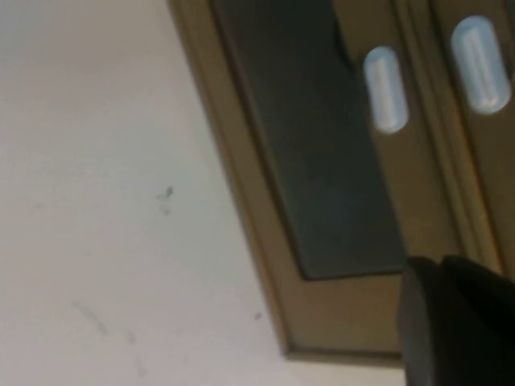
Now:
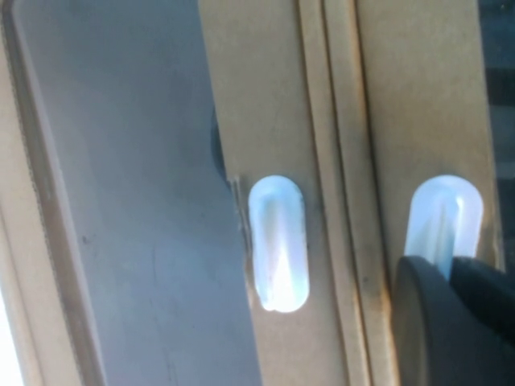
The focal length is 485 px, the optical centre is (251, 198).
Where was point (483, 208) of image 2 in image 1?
[495, 34]
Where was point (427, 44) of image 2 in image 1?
out of view
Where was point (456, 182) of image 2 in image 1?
[476, 23]
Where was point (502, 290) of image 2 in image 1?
on the gripper
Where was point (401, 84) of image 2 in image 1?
out of view
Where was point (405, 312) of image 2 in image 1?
on the gripper
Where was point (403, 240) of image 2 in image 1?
[455, 68]
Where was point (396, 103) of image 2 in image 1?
out of view
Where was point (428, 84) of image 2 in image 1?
out of view
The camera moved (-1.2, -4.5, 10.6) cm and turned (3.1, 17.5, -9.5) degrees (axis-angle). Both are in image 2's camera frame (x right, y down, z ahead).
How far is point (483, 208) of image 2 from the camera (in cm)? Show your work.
Same point in image 1: (495, 34)
Lens distortion: small
With the camera's turn undone = (495, 34) rotated by (-3.1, -17.5, 9.5) degrees = (346, 104)
Disparity in x = 346 - 483 = -137 px
Pixels from centre = 346 - 251 = 95 px
Depth = (focal length * move right - pixels from centre * move ahead) / disparity = (485 * (-1.2) - 95 * 10.6) / (-137) = (-582 - 1007) / (-137) = -1589 / (-137) = 11.6 cm
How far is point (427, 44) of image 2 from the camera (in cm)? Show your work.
Same point in image 1: out of view, so can't triangulate
Estimated depth ~ 11.8 cm
